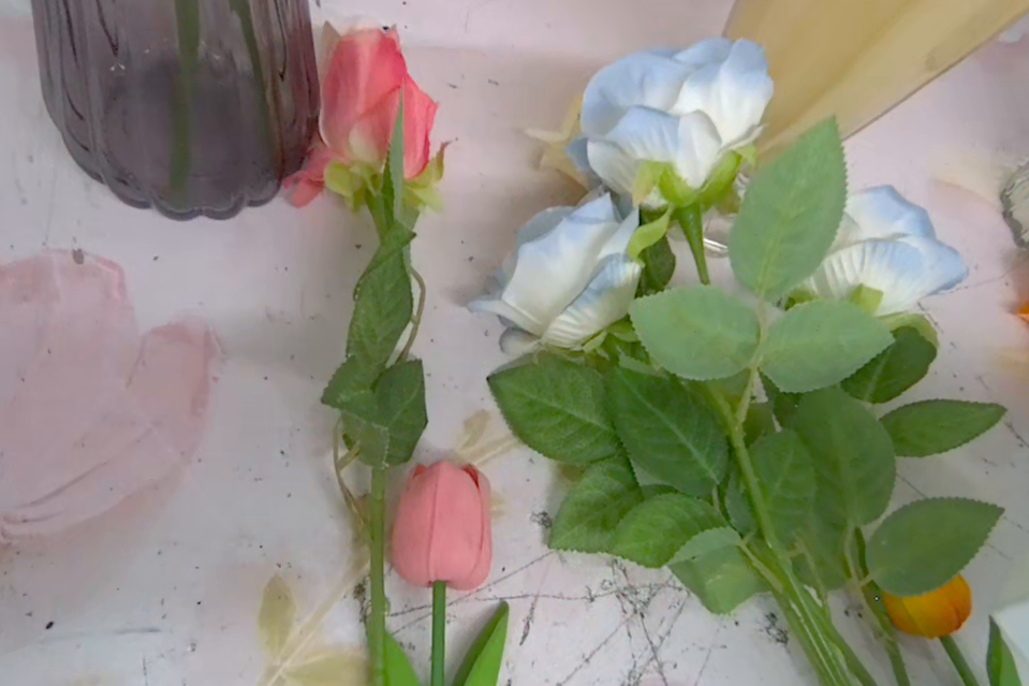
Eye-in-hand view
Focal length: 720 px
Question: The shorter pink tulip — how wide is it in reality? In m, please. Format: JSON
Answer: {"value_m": 0.034}

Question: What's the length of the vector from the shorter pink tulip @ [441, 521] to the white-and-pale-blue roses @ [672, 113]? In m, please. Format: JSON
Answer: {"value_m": 0.158}

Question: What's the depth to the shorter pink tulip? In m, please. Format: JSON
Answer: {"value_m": 0.251}

